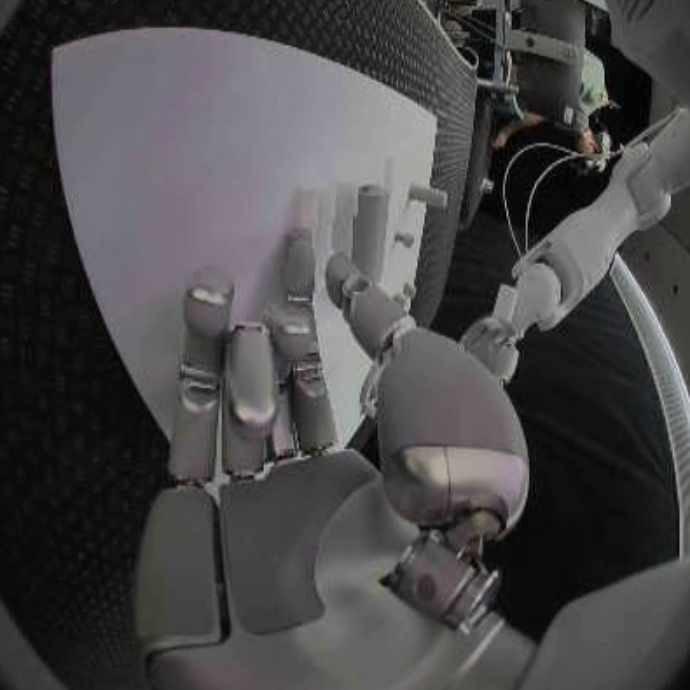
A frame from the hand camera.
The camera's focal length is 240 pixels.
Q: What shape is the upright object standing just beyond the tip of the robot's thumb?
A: It is shaped like a cylinder.
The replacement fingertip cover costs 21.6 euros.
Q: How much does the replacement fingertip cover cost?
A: The replacement fingertip cover costs 21.6 euros.
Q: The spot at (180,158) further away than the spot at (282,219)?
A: No.
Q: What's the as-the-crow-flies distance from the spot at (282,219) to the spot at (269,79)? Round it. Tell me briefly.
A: Best guess: 0.06 m.
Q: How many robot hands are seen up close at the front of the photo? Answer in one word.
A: One
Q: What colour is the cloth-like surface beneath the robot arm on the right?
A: Black
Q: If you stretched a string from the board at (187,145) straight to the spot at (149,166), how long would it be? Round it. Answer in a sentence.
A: It comes to 0.02 m.
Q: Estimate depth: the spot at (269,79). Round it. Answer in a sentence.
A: The depth is 0.08 m.
